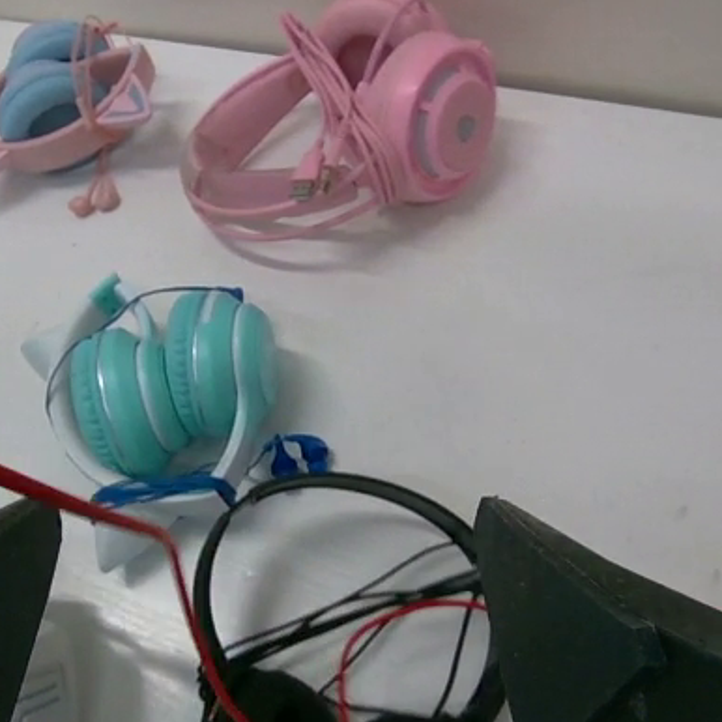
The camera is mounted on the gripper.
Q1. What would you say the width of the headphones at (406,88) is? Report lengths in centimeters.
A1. About 12.5 cm

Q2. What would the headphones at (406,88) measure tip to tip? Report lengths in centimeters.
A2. About 21.6 cm

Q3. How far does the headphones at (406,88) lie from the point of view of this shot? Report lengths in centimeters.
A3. About 44.2 cm

